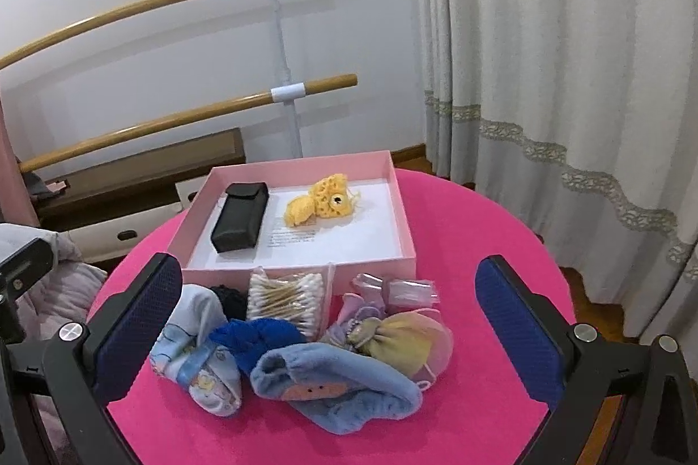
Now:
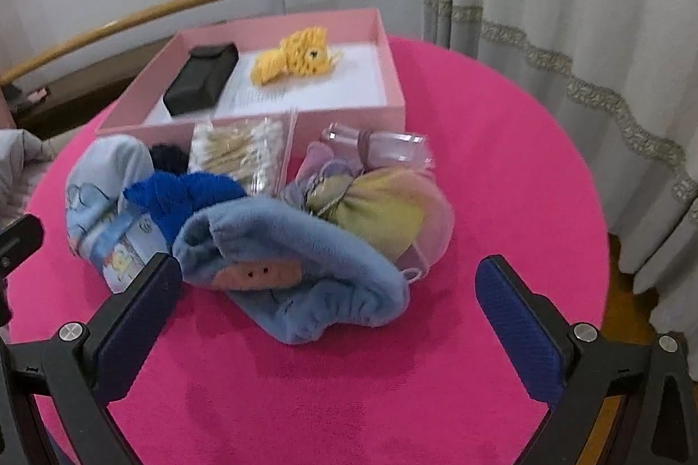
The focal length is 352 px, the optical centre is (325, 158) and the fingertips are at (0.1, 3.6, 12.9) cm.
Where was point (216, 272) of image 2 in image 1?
[284, 390]
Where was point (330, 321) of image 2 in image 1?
[368, 418]
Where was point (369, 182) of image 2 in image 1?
[392, 323]
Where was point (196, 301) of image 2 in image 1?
[264, 408]
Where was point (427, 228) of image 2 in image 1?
[434, 353]
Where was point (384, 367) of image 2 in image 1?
[407, 444]
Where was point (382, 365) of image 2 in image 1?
[405, 443]
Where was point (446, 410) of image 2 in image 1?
out of view
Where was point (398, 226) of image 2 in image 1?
[413, 354]
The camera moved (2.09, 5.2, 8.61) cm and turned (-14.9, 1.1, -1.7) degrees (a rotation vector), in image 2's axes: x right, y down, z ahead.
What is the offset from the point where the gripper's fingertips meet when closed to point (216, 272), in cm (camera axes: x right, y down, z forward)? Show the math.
Match in image 1: (284, 390)
Lens distortion: large, but it has little effect on this depth
Corrected for the turn = (284, 390) rotated by (14.9, -1.1, 1.7) degrees = (278, 275)
Disparity in x = 278 - 216 = 62 px
Pixels from centre = 278 - 325 = -47 px
Depth = (focal length × move right - pixels from centre × move ahead) / disparity = (352 × 2.09 - (-47) × 8.61) / 62 = (735.68 - (-404.67)) / 62 = 1140.35 / 62 = 18.4 cm
Right of the camera ≈ -6.2 cm
Down from the camera ≈ 6.4 cm
Offset = (right, down, depth) - fingertips = (-6.2, 6.4, 18.4) - (0.1, 3.6, 12.9) = (-6.3, 2.8, 5.5) cm
Would closing now pinch that exact spot? no
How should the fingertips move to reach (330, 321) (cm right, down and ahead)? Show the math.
Match in image 1: (368, 418)
Lens distortion: too large to triangulate
Depth by eye ≈ 17.7 cm
Right of the camera ≈ 0.2 cm
Down from the camera ≈ 8.9 cm
Offset = (right, down, depth) - fingertips = (0.2, 8.9, 17.7) - (0.1, 3.6, 12.9) = (0.1, 5.3, 4.8) cm
Would closing now pinch that exact spot? no
